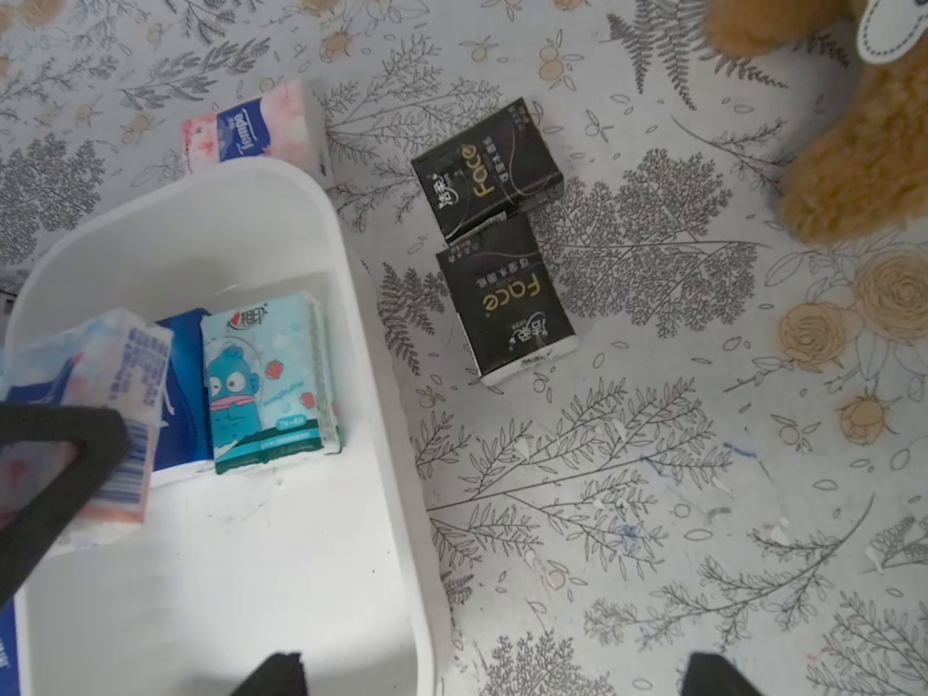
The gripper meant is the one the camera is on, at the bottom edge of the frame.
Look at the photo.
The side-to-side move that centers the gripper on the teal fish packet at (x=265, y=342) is 10.8 centimetres left.
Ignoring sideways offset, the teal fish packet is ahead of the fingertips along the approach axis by 15.5 centimetres.
